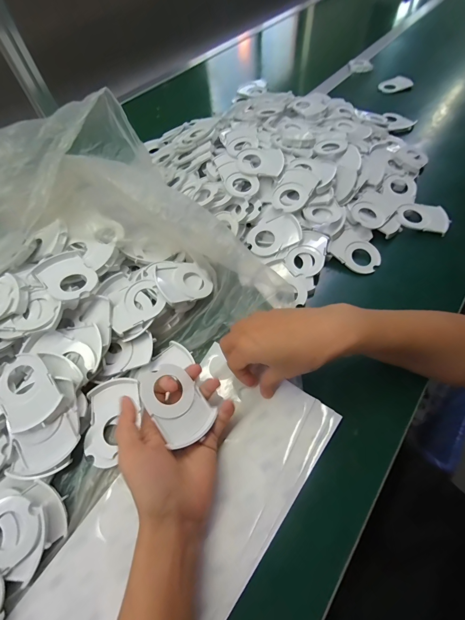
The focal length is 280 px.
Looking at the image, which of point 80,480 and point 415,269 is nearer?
point 80,480

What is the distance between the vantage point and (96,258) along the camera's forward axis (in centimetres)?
35.7

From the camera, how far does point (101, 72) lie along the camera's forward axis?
80.10 inches

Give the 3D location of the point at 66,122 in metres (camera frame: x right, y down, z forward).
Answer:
(-0.204, -0.229, 0.338)

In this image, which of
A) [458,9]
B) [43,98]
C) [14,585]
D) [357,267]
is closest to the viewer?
[14,585]

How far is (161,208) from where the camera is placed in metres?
0.340

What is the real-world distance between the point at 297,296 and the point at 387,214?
208mm

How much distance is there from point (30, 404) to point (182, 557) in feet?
0.672

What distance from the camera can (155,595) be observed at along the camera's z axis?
0.193 metres

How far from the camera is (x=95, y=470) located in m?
0.283

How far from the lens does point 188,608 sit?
8.21 inches

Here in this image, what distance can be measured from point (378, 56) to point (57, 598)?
1730 mm

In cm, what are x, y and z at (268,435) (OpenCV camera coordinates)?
(3.9, 13.3, 29.4)

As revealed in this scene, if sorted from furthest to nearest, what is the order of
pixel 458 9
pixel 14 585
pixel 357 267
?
pixel 458 9
pixel 357 267
pixel 14 585

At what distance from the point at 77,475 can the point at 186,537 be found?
0.471ft

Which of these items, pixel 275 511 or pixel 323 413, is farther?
pixel 323 413

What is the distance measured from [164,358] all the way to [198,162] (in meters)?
0.340

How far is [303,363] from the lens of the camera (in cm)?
24.7

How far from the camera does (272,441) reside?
290mm

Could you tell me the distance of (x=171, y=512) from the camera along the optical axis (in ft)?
0.700

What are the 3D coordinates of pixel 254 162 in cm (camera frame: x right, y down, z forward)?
(3.5, -24.1, 45.0)

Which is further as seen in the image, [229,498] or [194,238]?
[194,238]

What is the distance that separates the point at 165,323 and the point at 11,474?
213mm
